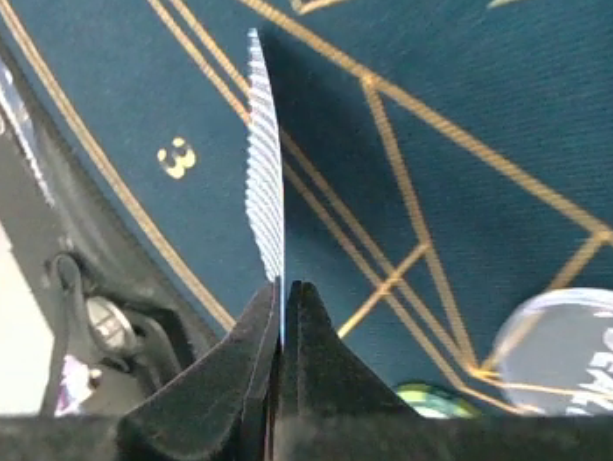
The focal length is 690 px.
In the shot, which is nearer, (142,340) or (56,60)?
(56,60)

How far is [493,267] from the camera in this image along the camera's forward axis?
0.159m

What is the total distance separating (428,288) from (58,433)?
14.8 cm

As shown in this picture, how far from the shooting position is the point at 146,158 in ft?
0.732

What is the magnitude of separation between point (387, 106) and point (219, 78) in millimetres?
52

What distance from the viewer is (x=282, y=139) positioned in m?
0.180

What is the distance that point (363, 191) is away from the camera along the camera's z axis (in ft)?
0.565

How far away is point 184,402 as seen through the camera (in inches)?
3.35

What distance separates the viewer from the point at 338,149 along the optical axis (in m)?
0.170

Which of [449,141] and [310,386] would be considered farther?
[449,141]

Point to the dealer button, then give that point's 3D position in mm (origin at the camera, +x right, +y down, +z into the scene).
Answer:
(612, 370), at (68, 31, 152)

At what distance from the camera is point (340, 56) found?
15.4 cm

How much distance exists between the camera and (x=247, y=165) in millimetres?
194

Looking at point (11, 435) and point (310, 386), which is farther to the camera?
point (310, 386)

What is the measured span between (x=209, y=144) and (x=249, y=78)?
0.032 metres

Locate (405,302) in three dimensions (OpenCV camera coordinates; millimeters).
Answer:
(26, 19, 183)

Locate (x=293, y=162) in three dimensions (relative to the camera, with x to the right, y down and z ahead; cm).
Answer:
(-0.3, -1.8, 18.2)

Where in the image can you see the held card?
(265, 177)

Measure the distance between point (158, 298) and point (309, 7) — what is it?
0.513 ft
